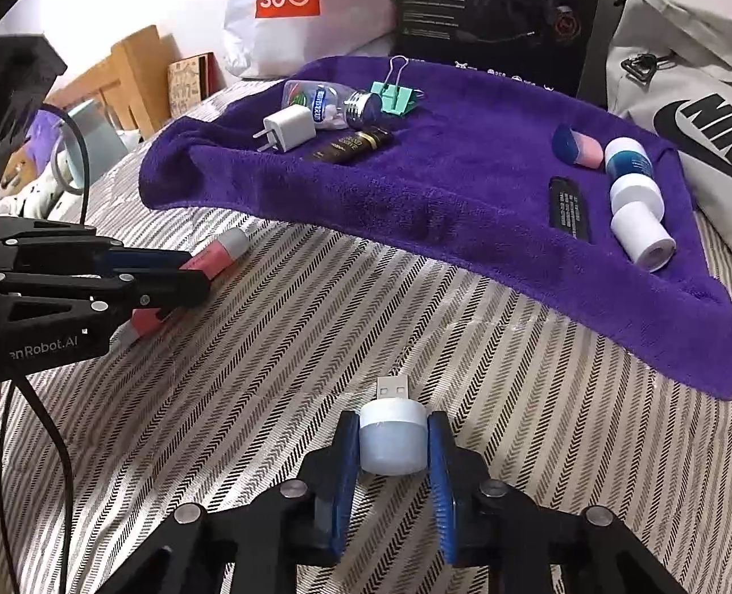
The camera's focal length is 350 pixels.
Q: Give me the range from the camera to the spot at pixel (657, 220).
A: 15.0 centimeters
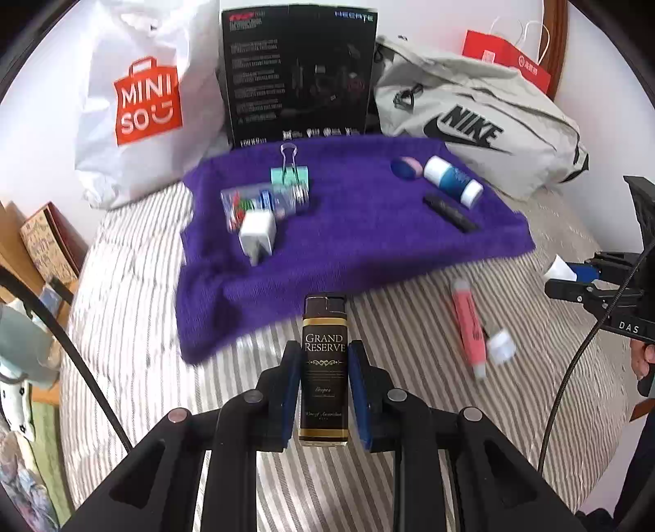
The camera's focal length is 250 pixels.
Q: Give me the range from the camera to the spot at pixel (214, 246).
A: 18.9 centimeters
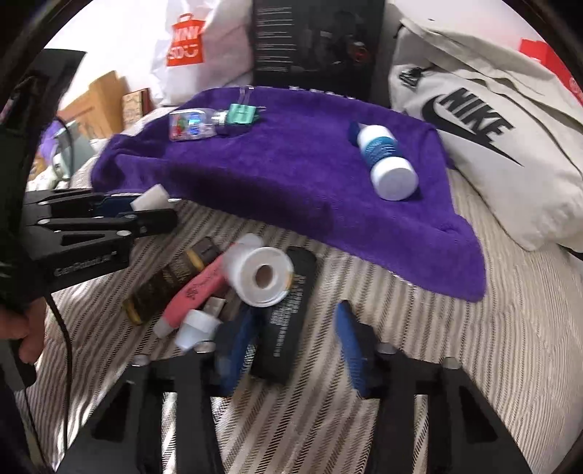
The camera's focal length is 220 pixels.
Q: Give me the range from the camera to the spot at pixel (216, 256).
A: 13.7 centimeters
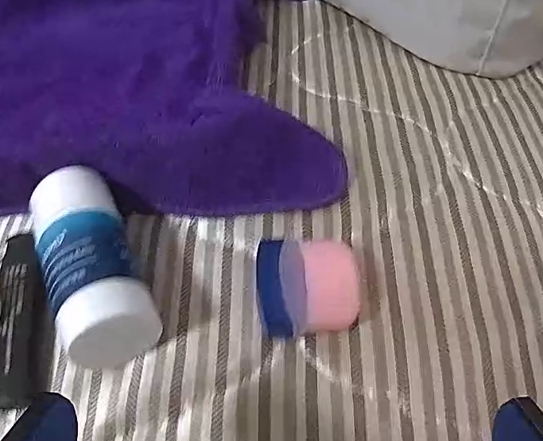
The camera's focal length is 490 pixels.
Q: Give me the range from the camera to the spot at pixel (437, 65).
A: 26.4 centimeters
